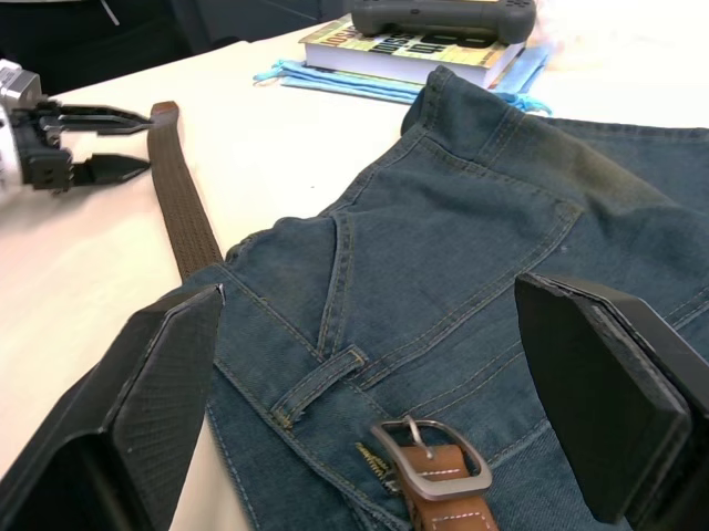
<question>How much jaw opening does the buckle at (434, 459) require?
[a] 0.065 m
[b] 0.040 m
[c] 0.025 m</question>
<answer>[b]</answer>
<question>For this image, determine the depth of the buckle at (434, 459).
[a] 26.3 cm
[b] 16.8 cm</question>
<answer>[b]</answer>
